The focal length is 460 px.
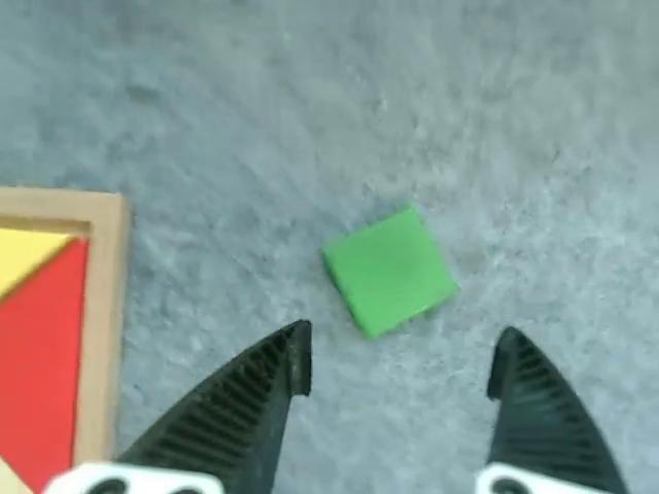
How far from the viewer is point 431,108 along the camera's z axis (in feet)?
0.560

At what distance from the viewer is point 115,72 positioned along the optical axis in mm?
167

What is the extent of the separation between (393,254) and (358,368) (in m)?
0.043

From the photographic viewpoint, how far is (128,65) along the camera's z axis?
16.7 centimetres

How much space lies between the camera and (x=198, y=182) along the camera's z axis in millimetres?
167

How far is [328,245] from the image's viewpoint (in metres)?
0.158

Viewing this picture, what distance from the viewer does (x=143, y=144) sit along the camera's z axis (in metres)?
0.166

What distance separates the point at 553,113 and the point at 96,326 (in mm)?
178

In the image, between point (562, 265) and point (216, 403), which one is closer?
point (216, 403)

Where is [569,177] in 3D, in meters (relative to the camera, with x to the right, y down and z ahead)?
(0.084, -0.026, 0.172)

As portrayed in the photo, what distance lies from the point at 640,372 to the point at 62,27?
0.245 m

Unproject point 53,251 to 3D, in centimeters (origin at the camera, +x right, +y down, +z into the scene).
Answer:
(-9.6, 0.1, 15.5)

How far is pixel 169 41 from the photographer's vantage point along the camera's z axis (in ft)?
0.551

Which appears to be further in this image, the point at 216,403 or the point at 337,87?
the point at 337,87

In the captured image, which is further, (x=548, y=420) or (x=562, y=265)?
(x=562, y=265)

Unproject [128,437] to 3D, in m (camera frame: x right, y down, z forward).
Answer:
(-0.075, 0.067, 0.163)

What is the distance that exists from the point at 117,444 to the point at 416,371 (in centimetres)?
10.8

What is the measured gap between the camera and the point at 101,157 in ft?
0.543

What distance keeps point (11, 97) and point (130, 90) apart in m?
0.042

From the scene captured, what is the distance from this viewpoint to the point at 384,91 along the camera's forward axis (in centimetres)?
17.0

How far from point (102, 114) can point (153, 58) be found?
0.027m
